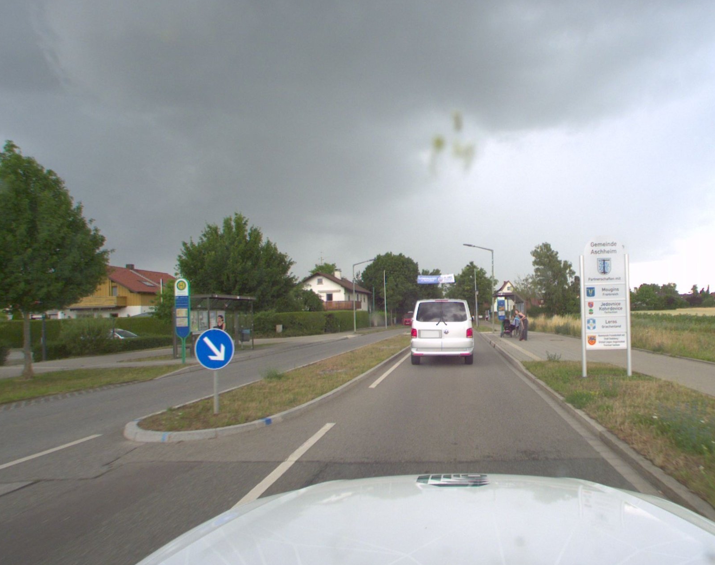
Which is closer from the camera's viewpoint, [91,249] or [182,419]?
[182,419]

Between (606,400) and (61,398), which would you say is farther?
(61,398)

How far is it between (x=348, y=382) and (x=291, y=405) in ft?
6.99

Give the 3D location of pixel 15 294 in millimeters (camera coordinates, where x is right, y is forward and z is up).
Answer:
(-9092, 14125, -398)

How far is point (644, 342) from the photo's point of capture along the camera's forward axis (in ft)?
47.8

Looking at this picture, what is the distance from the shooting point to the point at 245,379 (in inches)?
460

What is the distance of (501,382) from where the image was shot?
878cm

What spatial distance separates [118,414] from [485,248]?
85.3 ft

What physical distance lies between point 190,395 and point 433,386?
4.90 meters

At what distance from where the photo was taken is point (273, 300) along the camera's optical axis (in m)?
24.8

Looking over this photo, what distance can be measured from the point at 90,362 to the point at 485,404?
62.6 ft

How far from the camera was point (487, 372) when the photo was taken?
1044cm

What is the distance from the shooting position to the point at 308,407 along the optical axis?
280 inches

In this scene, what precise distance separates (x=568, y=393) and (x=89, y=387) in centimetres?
1213

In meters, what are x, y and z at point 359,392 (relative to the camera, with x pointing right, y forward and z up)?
(0.12, 8.50, -2.14)

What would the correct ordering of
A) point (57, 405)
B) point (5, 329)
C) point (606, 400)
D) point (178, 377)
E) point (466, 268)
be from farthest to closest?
1. point (466, 268)
2. point (5, 329)
3. point (178, 377)
4. point (57, 405)
5. point (606, 400)

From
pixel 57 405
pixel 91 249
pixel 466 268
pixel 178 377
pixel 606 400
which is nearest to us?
pixel 606 400

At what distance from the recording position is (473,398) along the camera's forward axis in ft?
23.8

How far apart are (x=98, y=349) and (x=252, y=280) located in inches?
300

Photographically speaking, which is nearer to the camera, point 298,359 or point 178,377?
point 178,377

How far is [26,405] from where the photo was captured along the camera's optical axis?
33.7 feet

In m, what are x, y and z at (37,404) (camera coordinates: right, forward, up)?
(-6.35, 10.27, -2.52)

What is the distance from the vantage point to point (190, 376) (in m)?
13.5
